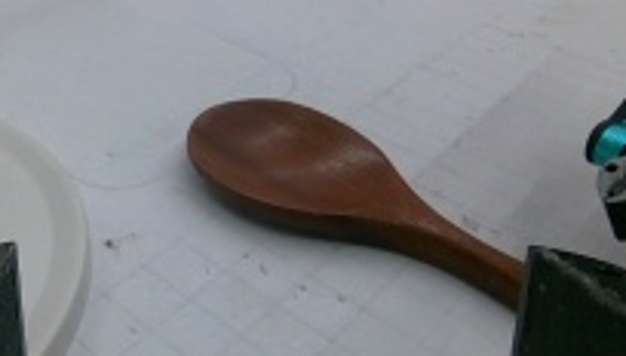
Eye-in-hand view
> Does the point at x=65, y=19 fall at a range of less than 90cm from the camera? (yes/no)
Yes.
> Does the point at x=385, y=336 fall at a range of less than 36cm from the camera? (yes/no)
Yes.
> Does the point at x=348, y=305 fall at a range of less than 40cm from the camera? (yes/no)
Yes.
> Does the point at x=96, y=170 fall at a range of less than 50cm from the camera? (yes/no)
Yes.
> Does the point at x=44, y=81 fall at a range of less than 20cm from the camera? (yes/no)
No.
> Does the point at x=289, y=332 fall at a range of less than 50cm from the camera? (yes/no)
Yes.
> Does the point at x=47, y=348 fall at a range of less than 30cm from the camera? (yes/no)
Yes.
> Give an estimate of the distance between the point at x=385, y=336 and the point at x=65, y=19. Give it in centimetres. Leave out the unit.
27.7
